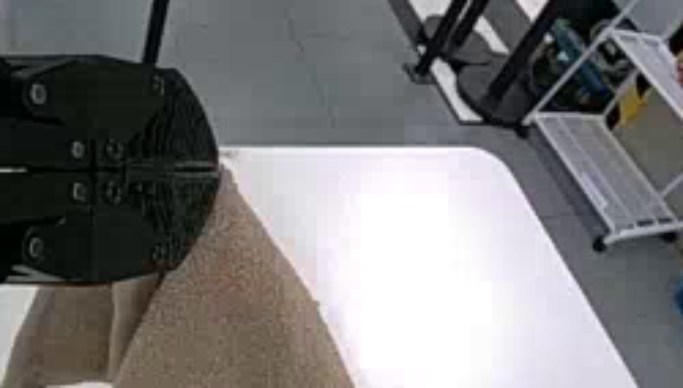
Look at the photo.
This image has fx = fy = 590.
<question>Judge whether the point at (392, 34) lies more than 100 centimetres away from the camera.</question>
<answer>Yes</answer>
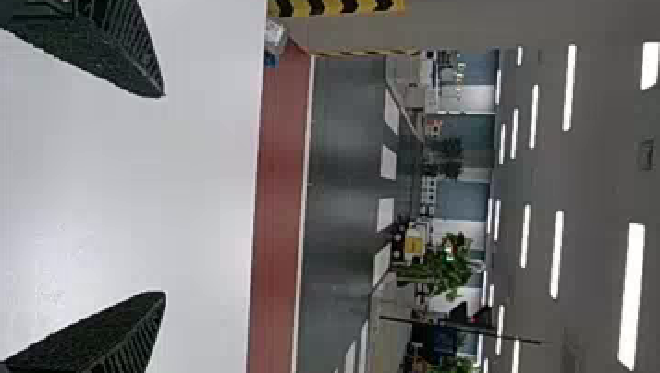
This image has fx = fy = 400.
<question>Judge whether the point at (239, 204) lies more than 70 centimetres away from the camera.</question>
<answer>No</answer>
